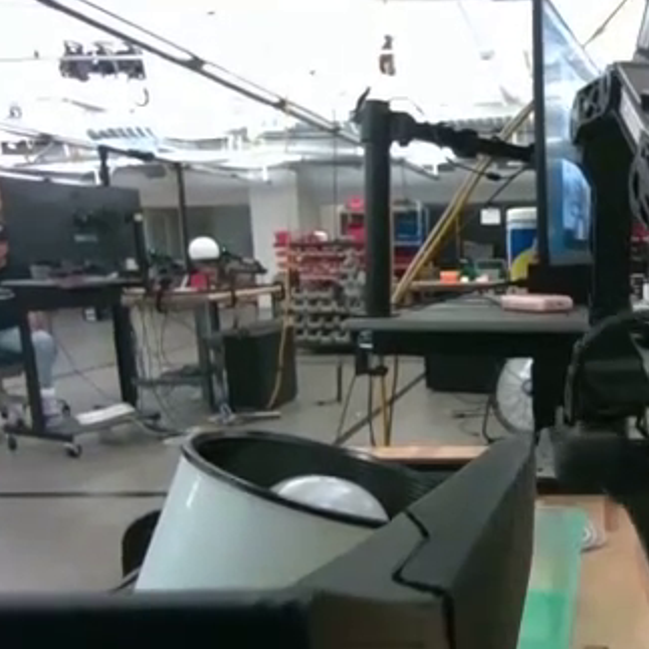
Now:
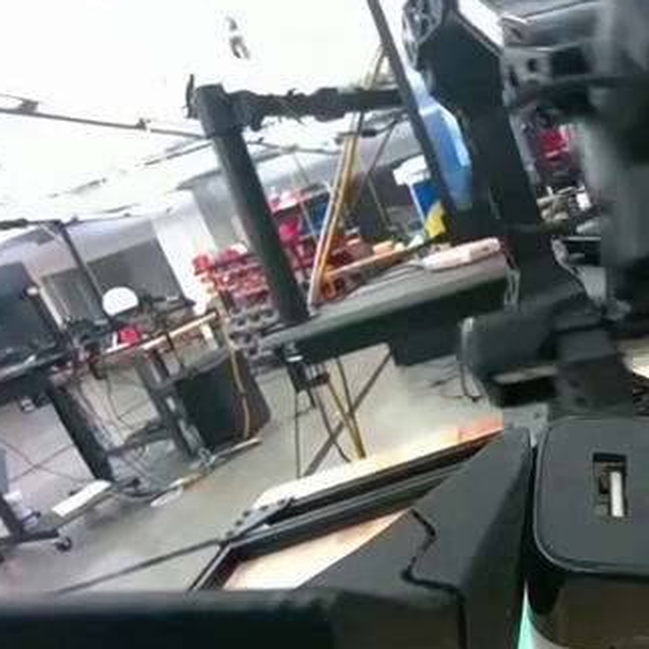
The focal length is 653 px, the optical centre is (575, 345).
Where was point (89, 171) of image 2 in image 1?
[217, 130]
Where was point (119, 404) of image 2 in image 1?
[168, 341]
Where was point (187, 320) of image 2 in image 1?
[253, 285]
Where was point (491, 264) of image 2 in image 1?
[561, 318]
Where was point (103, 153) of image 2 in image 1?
[237, 119]
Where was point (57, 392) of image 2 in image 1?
[120, 312]
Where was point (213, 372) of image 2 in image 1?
[262, 339]
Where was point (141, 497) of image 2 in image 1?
[156, 431]
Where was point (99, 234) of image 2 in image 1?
[204, 185]
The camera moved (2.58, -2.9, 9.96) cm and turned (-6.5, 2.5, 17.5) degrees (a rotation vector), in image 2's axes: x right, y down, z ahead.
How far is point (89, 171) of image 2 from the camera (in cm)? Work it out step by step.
Same point in image 1: (217, 130)
Lens distortion: too large to triangulate
Depth ≈ 353.1 cm
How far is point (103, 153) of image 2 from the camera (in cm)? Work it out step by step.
Same point in image 1: (237, 119)
Lens distortion: too large to triangulate
Depth ≈ 353.2 cm
